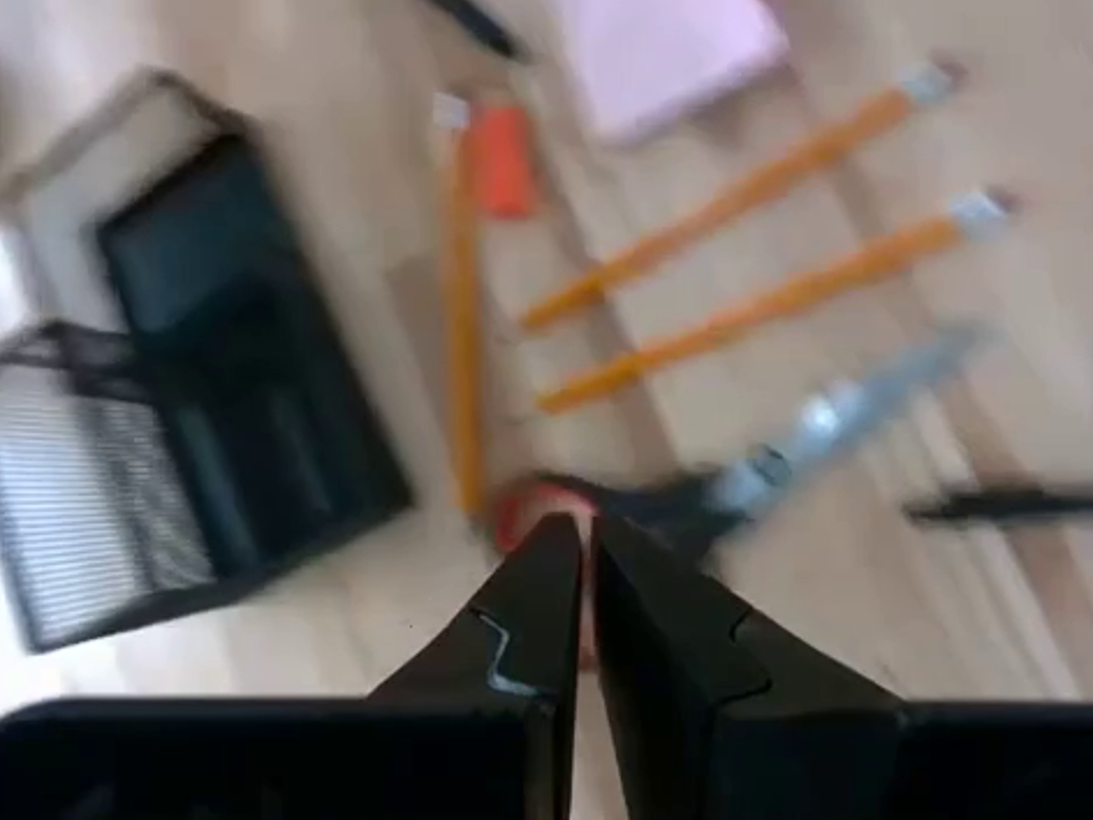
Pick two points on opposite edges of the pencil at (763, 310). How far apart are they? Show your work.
Real size: about 17.3 cm
Opposite edges: (546, 411), (1009, 198)
Size in the image = sqrt((1009 - 546)^2 + (411 - 198)^2) = 510 px
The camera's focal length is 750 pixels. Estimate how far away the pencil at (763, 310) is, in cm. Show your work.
Distance from the camera = focal length * real size / size in the image = 750 * 17.3 / 510 = 25.4 cm
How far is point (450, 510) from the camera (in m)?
0.30
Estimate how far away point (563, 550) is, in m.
0.09
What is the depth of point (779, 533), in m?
0.26
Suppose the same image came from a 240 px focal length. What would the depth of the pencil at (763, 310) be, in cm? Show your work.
Distance from the camera = focal length * real size / size in the image = 240 * 17.3 / 510 = 8.1 cm
